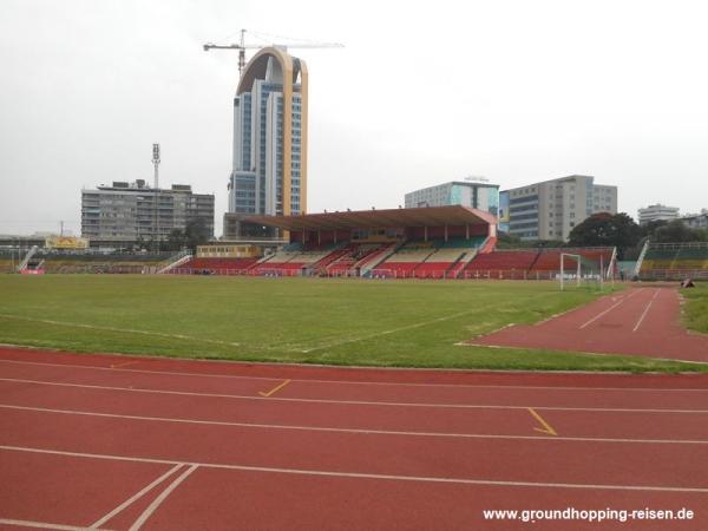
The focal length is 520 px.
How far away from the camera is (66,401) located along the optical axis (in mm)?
8305

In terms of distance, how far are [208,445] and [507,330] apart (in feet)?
41.7

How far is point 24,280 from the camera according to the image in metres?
57.8

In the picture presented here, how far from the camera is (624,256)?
2805 inches

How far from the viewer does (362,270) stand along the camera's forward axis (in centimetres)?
7538

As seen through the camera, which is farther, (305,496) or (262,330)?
(262,330)

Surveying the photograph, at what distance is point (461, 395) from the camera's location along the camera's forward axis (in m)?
8.70

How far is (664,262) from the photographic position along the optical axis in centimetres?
6312

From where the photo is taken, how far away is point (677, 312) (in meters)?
23.7

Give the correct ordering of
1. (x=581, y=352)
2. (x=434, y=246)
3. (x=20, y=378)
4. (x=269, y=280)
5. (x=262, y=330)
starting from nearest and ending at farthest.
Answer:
(x=20, y=378)
(x=581, y=352)
(x=262, y=330)
(x=269, y=280)
(x=434, y=246)

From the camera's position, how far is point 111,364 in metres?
11.5

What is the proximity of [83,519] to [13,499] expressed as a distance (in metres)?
0.90

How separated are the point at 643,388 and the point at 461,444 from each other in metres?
4.73

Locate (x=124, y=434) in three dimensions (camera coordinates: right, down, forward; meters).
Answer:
(-2.96, 2.18, 6.66)

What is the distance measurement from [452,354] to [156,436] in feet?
24.3

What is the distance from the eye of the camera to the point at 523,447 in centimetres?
616

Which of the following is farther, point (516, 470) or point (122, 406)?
point (122, 406)

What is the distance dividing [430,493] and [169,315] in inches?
731

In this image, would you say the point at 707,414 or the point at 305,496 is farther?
the point at 707,414

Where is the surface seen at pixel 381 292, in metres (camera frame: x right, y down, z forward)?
(2.04, 1.95, 37.97)

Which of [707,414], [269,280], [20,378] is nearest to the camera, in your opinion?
[707,414]

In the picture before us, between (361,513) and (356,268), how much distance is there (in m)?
71.9

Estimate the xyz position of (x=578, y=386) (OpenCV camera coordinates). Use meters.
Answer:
(4.08, 2.20, 9.39)
